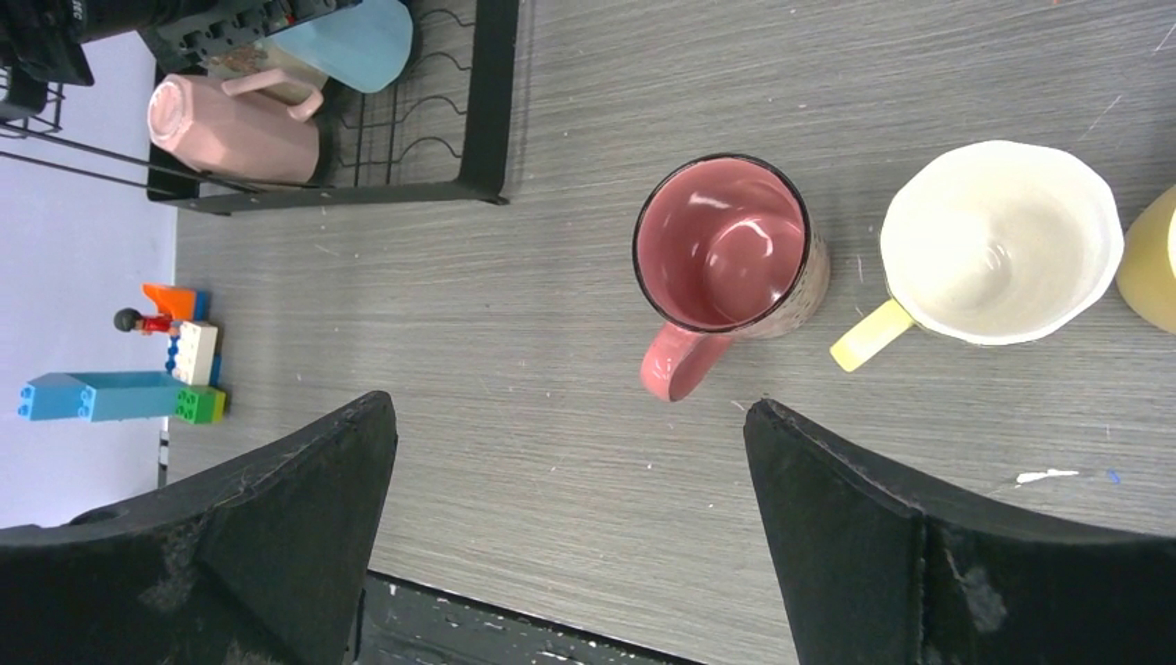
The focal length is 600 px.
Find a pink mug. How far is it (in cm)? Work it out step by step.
Pixel: (230, 130)
Edges: (230, 175), (237, 79)
Span in pixels = √((237 − 230)² + (175 − 79)²) = 96 px
Physical span ≈ 7.6 cm
Depth = focal length × physical span ÷ span in pixels = 600 × 7.6 ÷ 96 = 47.5 cm
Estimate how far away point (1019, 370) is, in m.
0.328
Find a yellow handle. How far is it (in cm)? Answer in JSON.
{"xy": [888, 322], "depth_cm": 26.8}
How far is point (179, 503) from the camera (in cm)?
8.0
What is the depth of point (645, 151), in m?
0.431
